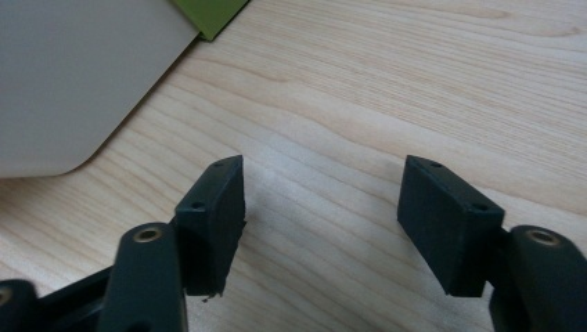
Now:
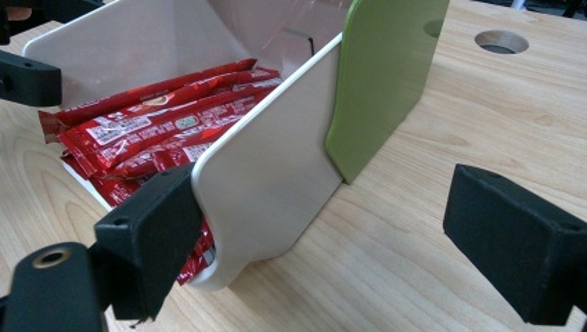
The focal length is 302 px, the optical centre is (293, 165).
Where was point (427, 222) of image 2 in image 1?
[309, 67]
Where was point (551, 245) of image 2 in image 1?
on the gripper
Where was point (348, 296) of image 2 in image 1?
[204, 164]
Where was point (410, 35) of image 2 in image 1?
out of view
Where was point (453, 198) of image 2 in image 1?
on the gripper
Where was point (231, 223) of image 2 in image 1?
out of view
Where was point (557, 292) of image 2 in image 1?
on the gripper
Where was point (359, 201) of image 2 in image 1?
[224, 58]
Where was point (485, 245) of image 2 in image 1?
on the gripper
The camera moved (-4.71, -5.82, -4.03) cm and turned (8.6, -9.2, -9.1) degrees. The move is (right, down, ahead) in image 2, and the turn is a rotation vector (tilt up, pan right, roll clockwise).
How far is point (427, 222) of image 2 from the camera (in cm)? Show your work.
Same point in image 1: (309, 67)
Lens distortion: small
Without the rotation = (309, 67) rotated by (-8.6, 9.2, 9.1) degrees = (369, 121)
Disparity in y = 121 - 222 = -101 px
Pixels from centre = 121 - 165 = -44 px
Depth = (focal length * move down - pixels from centre * move ahead) / disparity = (302 * (-5.82) - (-44) * (-4.03)) / (-101) = (-1757.64 - 177.32) / (-101) = -1934.96 / (-101) = 19.2 cm
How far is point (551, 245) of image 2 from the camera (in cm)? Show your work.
Same point in image 1: it moves with the camera, so can't triangulate
Depth by eye ~ 6.1 cm
